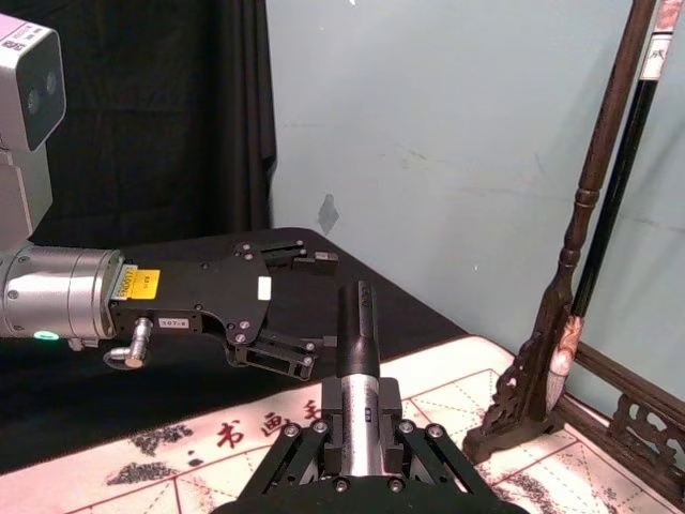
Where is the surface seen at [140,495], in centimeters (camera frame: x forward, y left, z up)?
(27.7, 13.2, -15.8)

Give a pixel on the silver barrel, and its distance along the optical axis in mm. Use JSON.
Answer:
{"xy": [363, 424], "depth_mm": 150}

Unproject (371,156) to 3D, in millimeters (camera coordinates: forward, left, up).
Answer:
(611, -46, 145)

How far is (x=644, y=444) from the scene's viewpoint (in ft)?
0.826

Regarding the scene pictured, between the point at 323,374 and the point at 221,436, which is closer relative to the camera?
the point at 221,436

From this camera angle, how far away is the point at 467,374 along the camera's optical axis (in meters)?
0.410

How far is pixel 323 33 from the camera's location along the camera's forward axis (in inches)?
26.45

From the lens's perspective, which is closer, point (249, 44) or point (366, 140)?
point (366, 140)

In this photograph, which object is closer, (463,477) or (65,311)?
(463,477)

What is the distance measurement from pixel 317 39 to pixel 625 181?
597 millimetres

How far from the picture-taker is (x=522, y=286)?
1.389 ft

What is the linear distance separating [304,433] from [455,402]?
268mm

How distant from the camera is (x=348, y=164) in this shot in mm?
666

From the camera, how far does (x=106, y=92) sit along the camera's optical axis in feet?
2.414

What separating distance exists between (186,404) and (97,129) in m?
0.606

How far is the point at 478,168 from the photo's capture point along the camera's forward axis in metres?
0.450

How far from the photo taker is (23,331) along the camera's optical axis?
0.243 m

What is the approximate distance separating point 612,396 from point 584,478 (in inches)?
3.22
